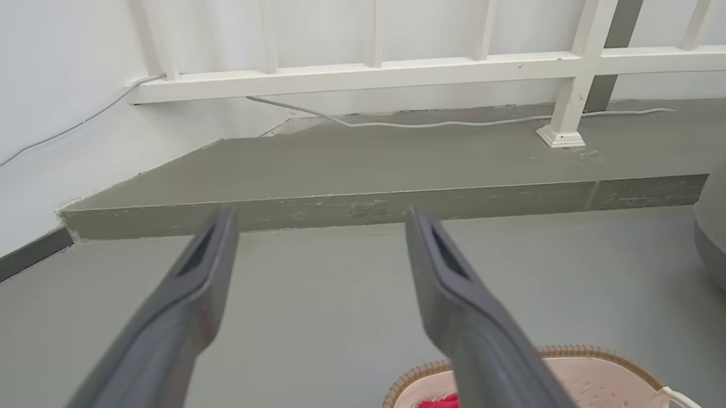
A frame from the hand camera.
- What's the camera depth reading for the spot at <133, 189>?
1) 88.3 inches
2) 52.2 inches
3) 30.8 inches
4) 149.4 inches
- 3) 30.8 inches
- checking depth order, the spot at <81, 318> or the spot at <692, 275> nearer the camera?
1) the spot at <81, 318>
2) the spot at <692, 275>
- 1) the spot at <81, 318>
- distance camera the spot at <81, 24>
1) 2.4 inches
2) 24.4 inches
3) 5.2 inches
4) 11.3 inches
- 2) 24.4 inches
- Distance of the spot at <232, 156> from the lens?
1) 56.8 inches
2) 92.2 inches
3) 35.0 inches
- 3) 35.0 inches
